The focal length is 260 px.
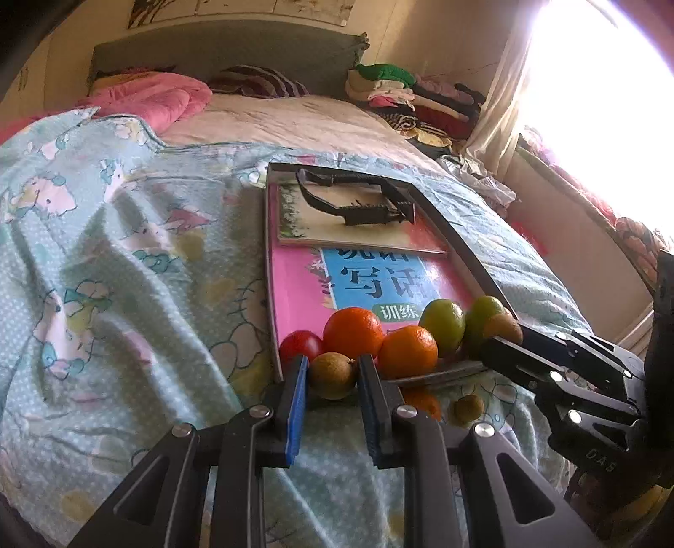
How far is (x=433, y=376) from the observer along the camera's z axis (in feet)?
0.486

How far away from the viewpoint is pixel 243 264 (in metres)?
0.203

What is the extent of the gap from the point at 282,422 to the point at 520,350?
0.396 ft

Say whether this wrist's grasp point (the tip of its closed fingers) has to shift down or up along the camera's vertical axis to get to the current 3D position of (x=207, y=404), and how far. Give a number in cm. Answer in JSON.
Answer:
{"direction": "down", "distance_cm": 2.6}

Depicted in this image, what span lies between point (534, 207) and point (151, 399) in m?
1.945

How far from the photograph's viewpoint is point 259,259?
8.13 inches

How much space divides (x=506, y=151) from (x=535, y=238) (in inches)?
25.69

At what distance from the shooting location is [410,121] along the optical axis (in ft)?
4.348

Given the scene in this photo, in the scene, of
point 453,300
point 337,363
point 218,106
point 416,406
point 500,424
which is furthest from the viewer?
point 218,106

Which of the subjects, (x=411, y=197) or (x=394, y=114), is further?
(x=394, y=114)

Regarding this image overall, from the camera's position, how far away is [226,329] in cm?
16.7

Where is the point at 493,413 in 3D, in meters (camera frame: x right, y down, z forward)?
(0.141, 0.106, 0.180)

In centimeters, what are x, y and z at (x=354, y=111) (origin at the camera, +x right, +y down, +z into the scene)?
(10.3, -94.1, 108.5)

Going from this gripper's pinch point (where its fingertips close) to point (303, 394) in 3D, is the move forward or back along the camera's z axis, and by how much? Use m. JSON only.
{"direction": "back", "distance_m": 0.026}

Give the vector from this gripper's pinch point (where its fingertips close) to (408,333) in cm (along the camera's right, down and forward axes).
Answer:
(4.8, -1.0, 2.8)

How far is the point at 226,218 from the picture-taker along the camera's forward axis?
248 millimetres

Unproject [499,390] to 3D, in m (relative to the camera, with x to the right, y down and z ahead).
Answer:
(0.159, 0.093, 0.200)

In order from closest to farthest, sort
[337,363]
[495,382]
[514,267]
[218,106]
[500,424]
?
[337,363]
[500,424]
[495,382]
[514,267]
[218,106]

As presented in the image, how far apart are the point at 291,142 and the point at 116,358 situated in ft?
1.788

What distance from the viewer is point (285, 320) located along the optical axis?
18.9 centimetres

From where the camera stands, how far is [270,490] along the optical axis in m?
0.102

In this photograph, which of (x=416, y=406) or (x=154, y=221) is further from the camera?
(x=154, y=221)

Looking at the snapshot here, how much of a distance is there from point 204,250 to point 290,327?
10.8cm

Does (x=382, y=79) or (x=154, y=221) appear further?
(x=382, y=79)

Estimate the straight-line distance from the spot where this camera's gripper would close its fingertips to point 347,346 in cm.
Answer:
2.4

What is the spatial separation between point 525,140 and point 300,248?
204.0 cm

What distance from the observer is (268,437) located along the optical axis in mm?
72
